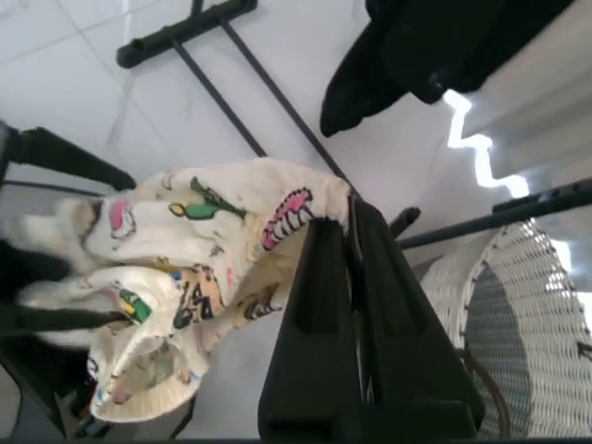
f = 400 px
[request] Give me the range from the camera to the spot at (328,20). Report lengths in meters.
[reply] 1.10 meters
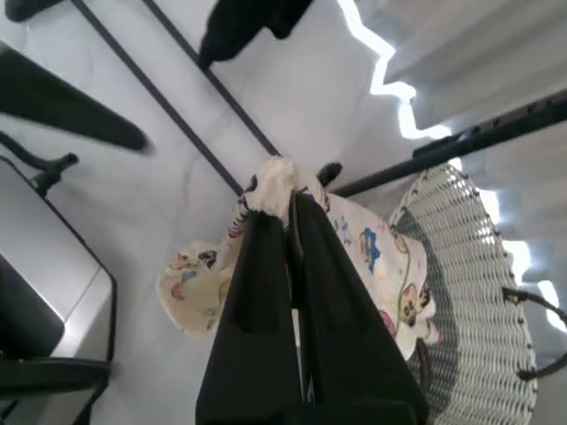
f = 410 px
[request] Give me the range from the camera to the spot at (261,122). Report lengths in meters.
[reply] 1.05 meters
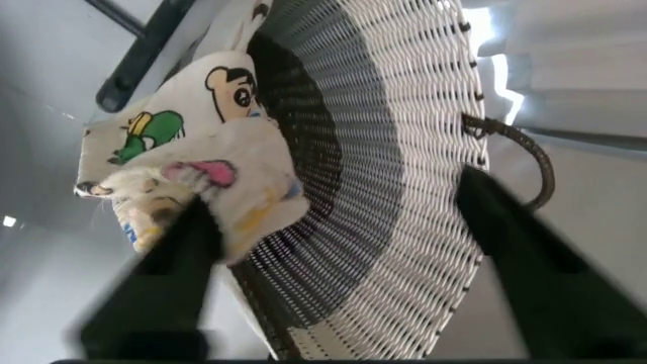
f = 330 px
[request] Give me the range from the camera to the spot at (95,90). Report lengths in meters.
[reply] 0.52 meters
